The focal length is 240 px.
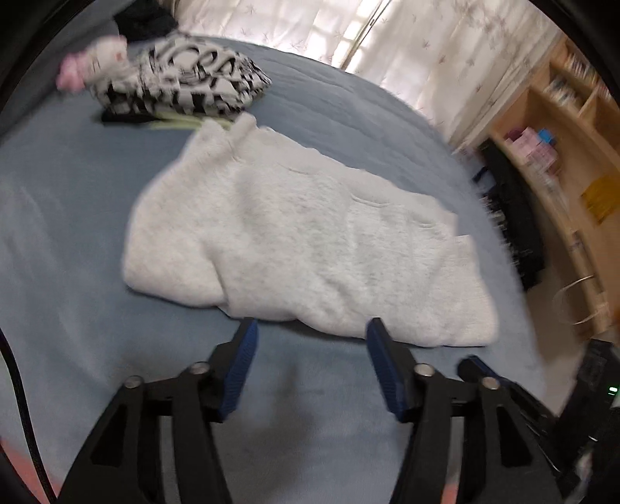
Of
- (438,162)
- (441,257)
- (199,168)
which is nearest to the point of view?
(199,168)

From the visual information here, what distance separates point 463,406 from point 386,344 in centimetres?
4.5

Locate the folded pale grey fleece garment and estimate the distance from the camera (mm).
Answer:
[302, 240], 227 mm

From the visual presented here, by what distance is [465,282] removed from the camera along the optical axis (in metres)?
0.339

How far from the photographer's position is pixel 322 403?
7.43 inches

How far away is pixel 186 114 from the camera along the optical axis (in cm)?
32.6

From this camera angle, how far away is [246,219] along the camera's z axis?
0.758 ft

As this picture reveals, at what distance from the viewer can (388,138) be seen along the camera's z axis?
60.0 cm

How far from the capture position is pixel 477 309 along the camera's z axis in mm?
328

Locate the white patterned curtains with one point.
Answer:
[294,27]

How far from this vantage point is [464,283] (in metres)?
0.336

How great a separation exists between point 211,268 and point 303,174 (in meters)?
0.147

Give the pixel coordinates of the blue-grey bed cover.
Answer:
(65,216)

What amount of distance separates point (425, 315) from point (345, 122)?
1.675 ft

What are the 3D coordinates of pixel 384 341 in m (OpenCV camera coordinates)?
(0.034, 0.035, 0.099)

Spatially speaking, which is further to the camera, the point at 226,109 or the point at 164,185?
the point at 226,109

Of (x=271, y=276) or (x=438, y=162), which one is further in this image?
(x=438, y=162)

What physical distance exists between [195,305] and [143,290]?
0.050 m

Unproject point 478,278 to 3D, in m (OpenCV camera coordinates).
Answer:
(0.314, 0.029, 0.359)

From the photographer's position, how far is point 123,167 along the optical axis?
8.77 inches
